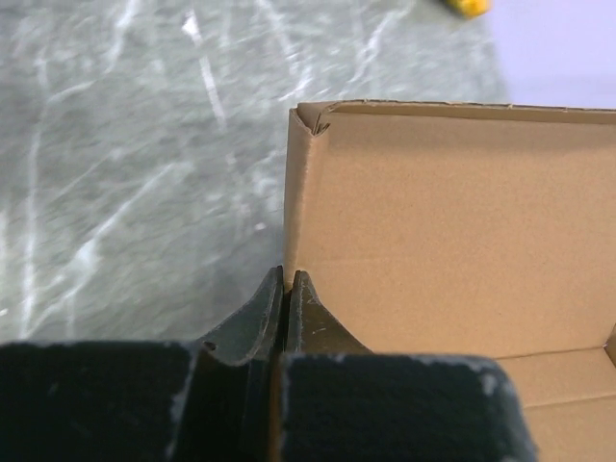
- Pixel (210,250) to pixel (597,351), how far, in inches? Don't use digits.
- Ten inches.
- Pixel (257,219) to pixel (397,238), how far, in inches? Don't use digits.
- Six inches.
- Pixel (378,173) to pixel (543,127), how far, in inches? Don't use digits.
- Four inches.
- Would you say pixel (378,173) lies more than 4 inches from where the camera is?
- Yes.
- In this picture, how far from the camera is pixel (257,219), in inches? Don't use digits.
- Twelve inches.
- Would you say pixel (410,107) sits under 12 inches away from the camera?
- Yes.
- Give me the range from the camera to pixel (543,127). Use inches. Don't use digits.
- Seven inches.
- How far is pixel (597,351) from where the picture was taken, in inches? Don't use digits.
- Nine inches.
